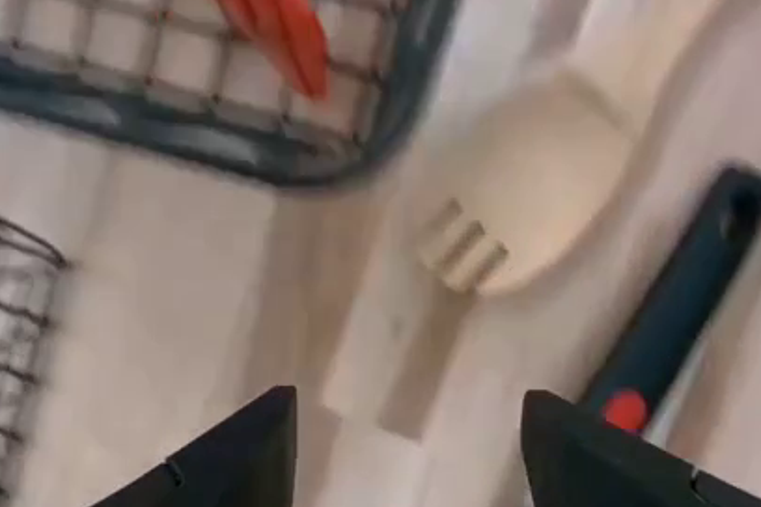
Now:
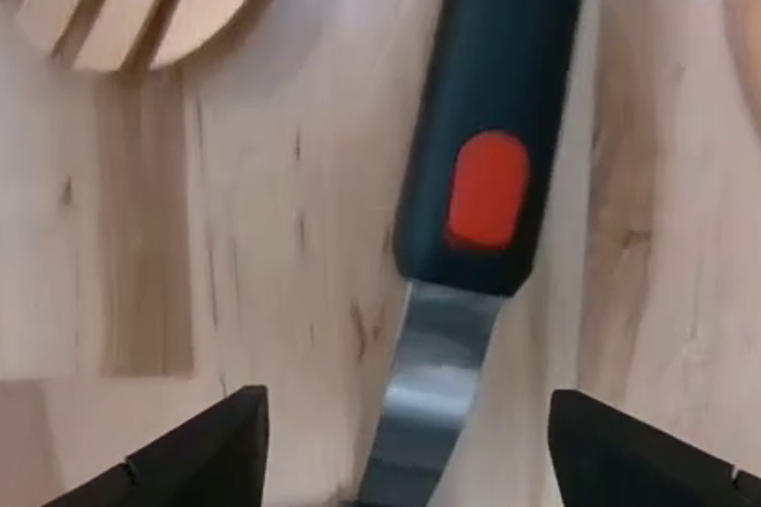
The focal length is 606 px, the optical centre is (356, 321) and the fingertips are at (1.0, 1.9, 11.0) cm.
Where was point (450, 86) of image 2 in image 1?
[621, 363]
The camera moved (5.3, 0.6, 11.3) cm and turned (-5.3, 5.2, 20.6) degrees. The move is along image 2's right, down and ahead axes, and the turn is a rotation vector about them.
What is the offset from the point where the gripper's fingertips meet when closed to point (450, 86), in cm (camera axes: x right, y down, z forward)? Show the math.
In image 1: (621, 363)
Lens distortion: small
With the camera's turn undone = (621, 363) rotated by (5.3, -5.2, -20.6) degrees = (548, 224)
Parallax in y = 224 - 86 = 138 px
Pixels from centre = 224 - 321 = -97 px
Depth = (focal length × move down - pixels from centre × move ahead) / parallax = (606 × 0.6 - (-97) × 11.3) / 138 = (363.6 - (-1096.1)) / 138 = 1459.7 / 138 = 10.6 cm
Right of the camera = (x - centre x) × depth / focal length = (450 - 356) × 10.6 / 606 = 1.6 cm
Down from the camera = (y - centre y) × depth / focal length = (86 - 321) × 10.6 / 606 = -4.1 cm
Offset = (right, down, depth) - fingertips = (1.6, -4.1, 10.6) - (1.0, 1.9, 11.0) = (0.6, -6.0, -0.4) cm
If I closed now, would that point be between the fingertips? no
